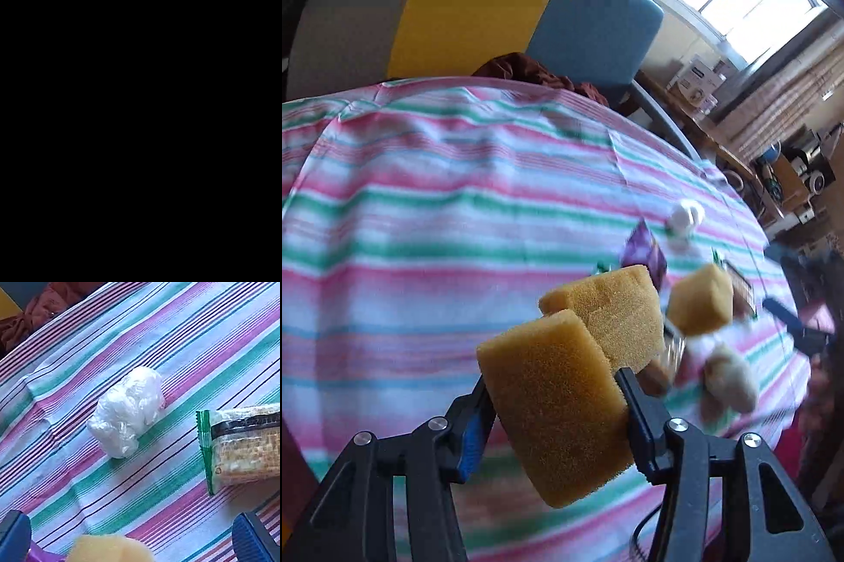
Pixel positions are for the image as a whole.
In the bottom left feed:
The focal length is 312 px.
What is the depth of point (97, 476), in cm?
25.2
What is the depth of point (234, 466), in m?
0.175
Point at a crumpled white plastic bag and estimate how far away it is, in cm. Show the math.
Position in the image: (128, 417)
Edges: (101, 447), (156, 372)
Span in the image = √((156 - 101)² + (447 - 372)²) = 93 px
True span ≈ 7.2 cm
Distance from the camera = focal length · true span / span in the image = 312 · 7.2 / 93 = 24.2 cm
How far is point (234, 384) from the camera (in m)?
0.230
